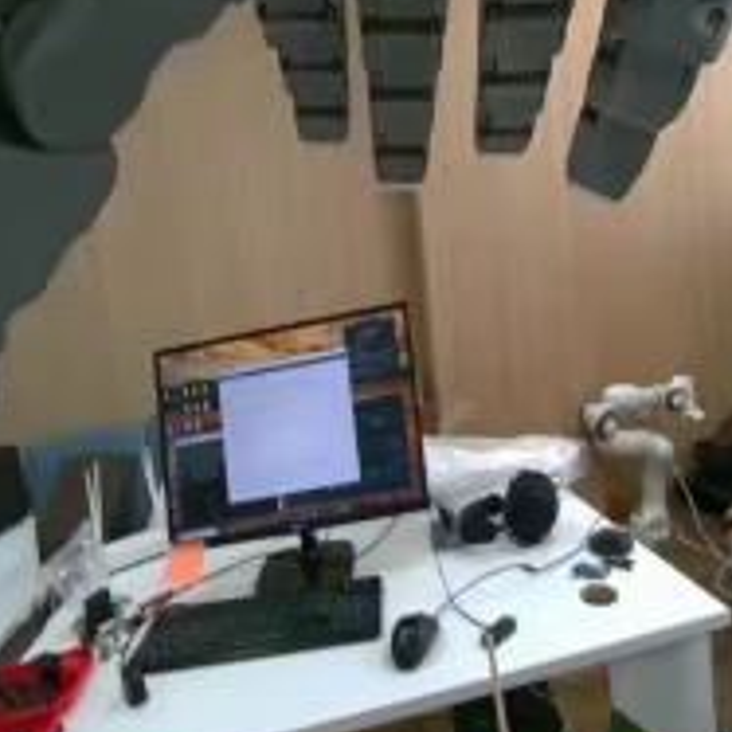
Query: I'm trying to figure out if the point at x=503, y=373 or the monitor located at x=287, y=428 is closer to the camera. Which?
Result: monitor located at x=287, y=428
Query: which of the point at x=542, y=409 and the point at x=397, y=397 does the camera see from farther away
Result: point at x=542, y=409
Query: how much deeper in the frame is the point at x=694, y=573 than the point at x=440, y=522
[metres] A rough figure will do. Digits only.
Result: 1.1
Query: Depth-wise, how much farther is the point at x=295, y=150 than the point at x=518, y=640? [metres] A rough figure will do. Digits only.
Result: 1.8
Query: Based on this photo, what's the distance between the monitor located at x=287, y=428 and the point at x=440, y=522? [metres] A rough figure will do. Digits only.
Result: 0.4
